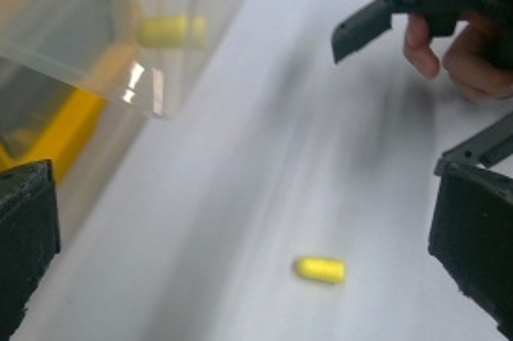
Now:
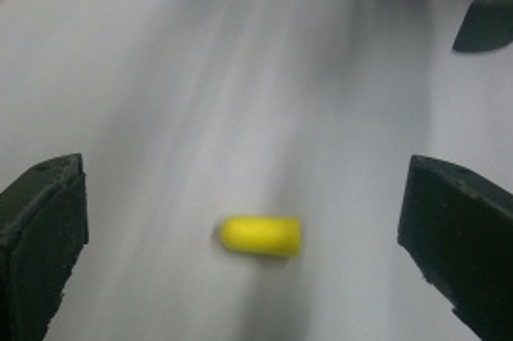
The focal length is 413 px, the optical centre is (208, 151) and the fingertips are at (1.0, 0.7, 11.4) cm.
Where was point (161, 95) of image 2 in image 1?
[257, 176]
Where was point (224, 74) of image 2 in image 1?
[296, 164]
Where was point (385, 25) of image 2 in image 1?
[404, 134]
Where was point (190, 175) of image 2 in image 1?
[277, 229]
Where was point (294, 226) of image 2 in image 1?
[340, 264]
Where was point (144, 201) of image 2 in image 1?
[250, 244]
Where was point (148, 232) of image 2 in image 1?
[253, 263]
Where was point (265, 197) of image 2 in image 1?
[323, 245]
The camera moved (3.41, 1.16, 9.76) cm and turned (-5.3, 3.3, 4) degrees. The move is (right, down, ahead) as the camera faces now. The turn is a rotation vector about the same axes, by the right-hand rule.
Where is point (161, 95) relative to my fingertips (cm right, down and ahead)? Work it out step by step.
Same point in image 1: (257, 176)
Lens distortion: small
Corrected for the turn = (257, 176) rotated by (5.3, -3.3, -4) degrees = (233, 135)
Shift in x = 233 − 161 = 72 px
Pixels from centre = 233 − 208 = 25 px
Depth = (focal length × move right − pixels from centre × move ahead) / shift = (413 × 3.41 − 25 × 9.76) / 72 = (1408.33 − 244) / 72 = 1164.33 / 72 = 16.2 cm
Right of the camera = (x − centre x) × depth / focal length = (161 − 208) × 16.2 / 413 = -1.8 cm
Down from the camera = (y − centre y) × depth / focal length = (95 − 151) × 16.2 / 413 = -2.2 cm
From the fingertips = (right, down, depth) − fingertips = (-1.8, -2.2, 16.2) − (1.0, 0.7, 11.4) = (-2.8, -2.9, 4.8) cm
Between the fingers? no
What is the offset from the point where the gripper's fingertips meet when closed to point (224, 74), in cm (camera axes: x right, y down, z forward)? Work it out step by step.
Same point in image 1: (296, 164)
Lens distortion: small
Corrected for the turn = (296, 164) rotated by (5.3, -3.3, -4) degrees = (271, 121)
Shift in x = 271 − 224 = 47 px
Pixels from centre = 271 − 208 = 63 px
Depth = (focal length × move right − pixels from centre × move ahead) / shift = (413 × 3.41 − 63 × 9.76) / 47 = (1408.33 − 614.88) / 47 = 793.45 / 47 = 16.9 cm
Right of the camera = (x − centre x) × depth / focal length = (224 − 208) × 16.9 / 413 = 0.7 cm
Down from the camera = (y − centre y) × depth / focal length = (74 − 151) × 16.9 / 413 = -3.2 cm
From the fingertips = (right, down, depth) − fingertips = (0.7, -3.2, 16.9) − (1.0, 0.7, 11.4) = (-0.3, -3.9, 5.5) cm
Between the fingers? no
